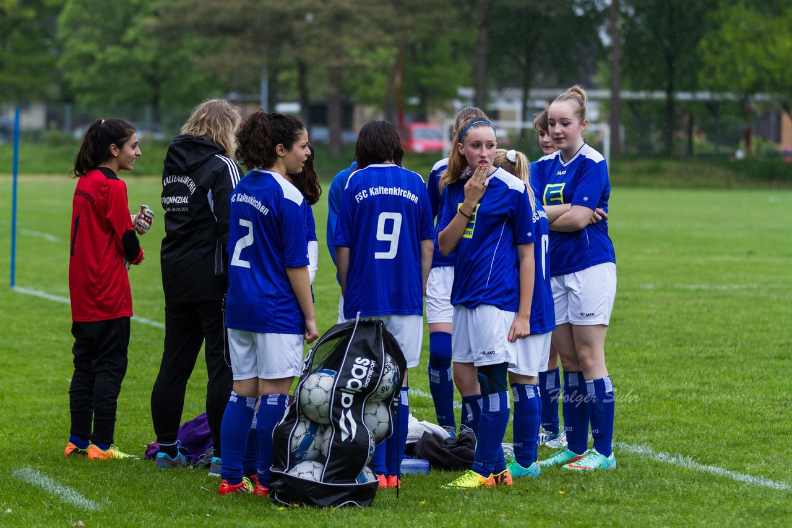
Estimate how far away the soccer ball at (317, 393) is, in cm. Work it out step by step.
Opposite edges: (325, 369), (319, 423)
Actual size ≈ 25.9 cm
Apparent size = √((325 - 319)² + (423 - 369)²) = 54 px
Focal length ≈ 1970 px
Depth = focal length · actual size / apparent size = 1970 · 25.9 / 54 = 944.9 cm
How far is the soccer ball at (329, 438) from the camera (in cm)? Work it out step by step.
Opposite edges: (321, 439), (373, 453)
Actual size ≈ 25.2 cm
Apparent size = √((373 - 321)² + (453 - 439)²) = 54 px
Depth = focal length · actual size / apparent size = 1970 · 25.2 / 54 = 919.3 cm
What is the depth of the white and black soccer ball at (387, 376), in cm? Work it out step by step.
Opposite edges: (390, 355), (371, 401)
Actual size ≈ 23.8 cm
Apparent size = √((390 - 371)² + (401 - 355)²) = 50 px
Depth = focal length · actual size / apparent size = 1970 · 23.8 / 50 = 937.7 cm
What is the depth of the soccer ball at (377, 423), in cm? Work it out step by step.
Opposite edges: (377, 401), (377, 444)
Actual size ≈ 20.6 cm
Apparent size = 444 - 401 = 43 px
Depth = focal length · actual size / apparent size = 1970 · 20.6 / 43 = 943.8 cm
